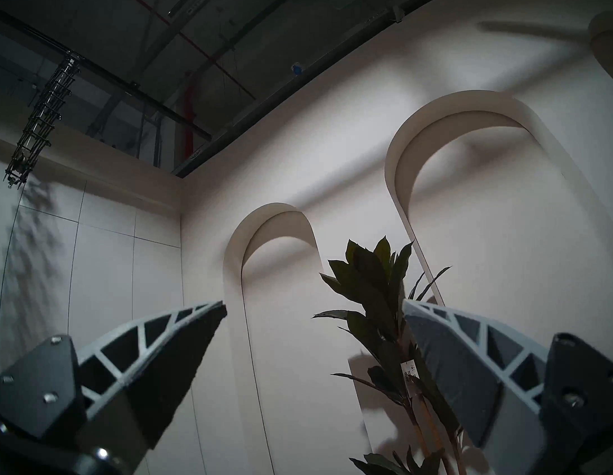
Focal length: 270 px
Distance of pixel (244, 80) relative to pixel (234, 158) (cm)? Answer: About 161.2 cm apart.
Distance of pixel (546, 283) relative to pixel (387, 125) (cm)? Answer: About 113.8 cm apart.
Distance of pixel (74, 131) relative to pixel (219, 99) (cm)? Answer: About 200.4 cm apart.
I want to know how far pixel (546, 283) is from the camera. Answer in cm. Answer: Roughly 104.1 cm.
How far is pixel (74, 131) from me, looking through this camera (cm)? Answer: Roughly 175.6 cm from the viewpoint.
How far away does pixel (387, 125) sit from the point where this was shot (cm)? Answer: 149.6 cm.
